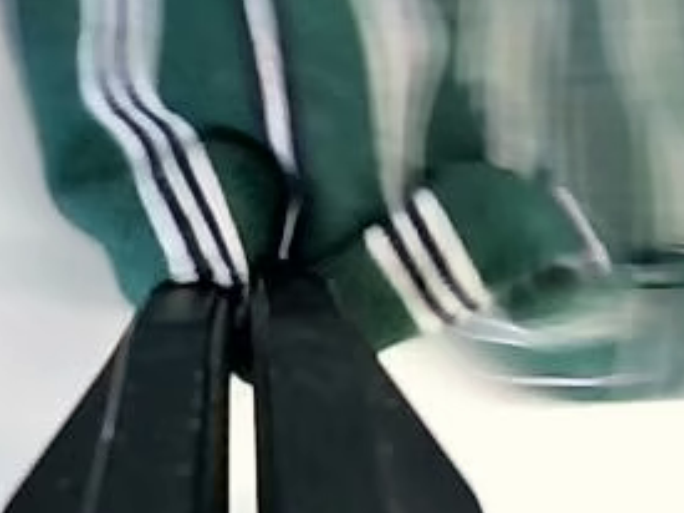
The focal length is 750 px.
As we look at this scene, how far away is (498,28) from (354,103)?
56 millimetres

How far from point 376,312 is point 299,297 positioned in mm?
23

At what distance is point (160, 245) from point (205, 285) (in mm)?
11

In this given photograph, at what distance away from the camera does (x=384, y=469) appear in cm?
6.4

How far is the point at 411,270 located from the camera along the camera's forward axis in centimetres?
10.2

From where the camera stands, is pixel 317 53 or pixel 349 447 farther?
pixel 317 53

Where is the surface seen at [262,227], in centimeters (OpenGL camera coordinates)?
(-1.0, 0.3, -9.1)

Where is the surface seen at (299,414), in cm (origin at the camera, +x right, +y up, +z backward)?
(-0.4, -1.4, -6.6)

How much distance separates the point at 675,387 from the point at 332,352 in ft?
0.347

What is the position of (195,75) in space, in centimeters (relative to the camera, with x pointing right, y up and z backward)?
(-2.1, 2.6, -10.6)

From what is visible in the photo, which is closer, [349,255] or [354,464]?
[354,464]

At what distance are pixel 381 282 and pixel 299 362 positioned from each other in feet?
0.102

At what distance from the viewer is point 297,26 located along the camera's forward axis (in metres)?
0.115

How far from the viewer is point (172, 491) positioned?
0.061m

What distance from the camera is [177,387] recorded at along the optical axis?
0.225ft

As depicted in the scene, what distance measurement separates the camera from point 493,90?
145 mm

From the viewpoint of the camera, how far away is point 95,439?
0.064 metres

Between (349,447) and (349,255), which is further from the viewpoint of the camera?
(349,255)

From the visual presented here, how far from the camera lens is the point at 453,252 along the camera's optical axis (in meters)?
0.106

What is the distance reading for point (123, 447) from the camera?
0.208 ft
